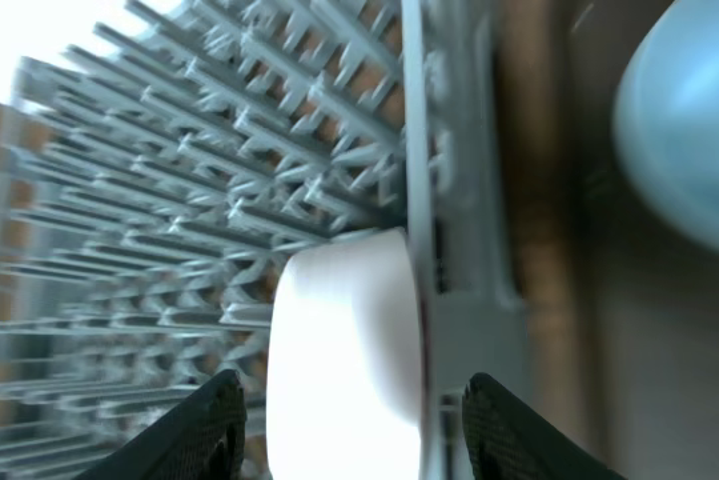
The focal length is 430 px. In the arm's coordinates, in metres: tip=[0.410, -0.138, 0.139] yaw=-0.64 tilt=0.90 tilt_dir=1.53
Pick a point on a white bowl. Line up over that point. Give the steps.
White bowl: pixel (345, 339)
Spot straight below the gripper: (417, 385)
Offset right in the picture ≈ -0.020 m
Offset up in the picture ≈ 0.012 m
Picture right, in the arm's axes = (cos(yaw), sin(yaw)) = (cos(-0.64), sin(-0.64)) = (0.802, -0.597)
Picture up, in the arm's axes = (-sin(yaw), cos(yaw)) = (0.597, 0.802)
Move = offset right × picture right + offset up × picture up = -0.020 × (0.802, -0.597) + 0.012 × (0.597, 0.802) = (-0.009, 0.022) m
New position = tip + move = (0.410, -0.138) + (-0.009, 0.022) = (0.401, -0.116) m
Distance to move = √((-0.009)² + 0.022²) = 0.024 m
Lined up to begin with (within 0.02 m)? 0.024 ≥ 0.02, so no
